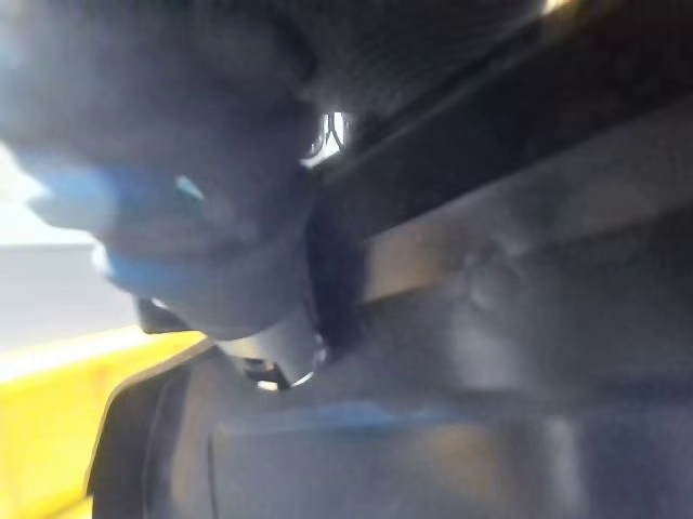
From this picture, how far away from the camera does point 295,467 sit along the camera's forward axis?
13.8 cm

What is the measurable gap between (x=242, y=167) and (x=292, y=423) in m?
0.10

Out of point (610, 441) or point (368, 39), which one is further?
point (368, 39)

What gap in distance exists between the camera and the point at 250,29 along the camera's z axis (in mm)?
60

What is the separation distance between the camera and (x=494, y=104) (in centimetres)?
8.4

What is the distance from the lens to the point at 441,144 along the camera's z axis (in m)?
0.09

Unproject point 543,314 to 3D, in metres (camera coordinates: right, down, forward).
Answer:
(0.049, 0.010, 0.078)

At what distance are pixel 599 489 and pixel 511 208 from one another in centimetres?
7.3

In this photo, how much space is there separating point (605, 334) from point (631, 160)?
0.126 feet

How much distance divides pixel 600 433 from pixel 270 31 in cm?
10.7

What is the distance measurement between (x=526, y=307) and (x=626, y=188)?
0.03 metres

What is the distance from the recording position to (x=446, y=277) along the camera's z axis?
9.4 centimetres

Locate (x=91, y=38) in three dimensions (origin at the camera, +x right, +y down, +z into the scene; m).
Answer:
(-0.039, -0.038, 0.051)

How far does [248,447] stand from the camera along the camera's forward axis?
159 millimetres

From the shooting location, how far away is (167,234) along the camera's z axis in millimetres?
69

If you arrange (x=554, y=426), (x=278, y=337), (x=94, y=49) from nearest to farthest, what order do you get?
1. (x=94, y=49)
2. (x=554, y=426)
3. (x=278, y=337)

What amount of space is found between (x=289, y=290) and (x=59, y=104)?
60 mm

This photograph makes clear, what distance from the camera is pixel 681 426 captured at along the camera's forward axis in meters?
0.06

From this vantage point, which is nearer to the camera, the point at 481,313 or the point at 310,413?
the point at 481,313

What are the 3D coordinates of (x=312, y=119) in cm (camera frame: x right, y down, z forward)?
(-0.6, -3.8, 8.0)

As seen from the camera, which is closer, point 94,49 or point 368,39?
point 94,49

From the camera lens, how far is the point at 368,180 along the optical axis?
0.11 m

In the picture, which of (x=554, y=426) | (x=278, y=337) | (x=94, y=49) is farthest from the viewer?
(x=278, y=337)
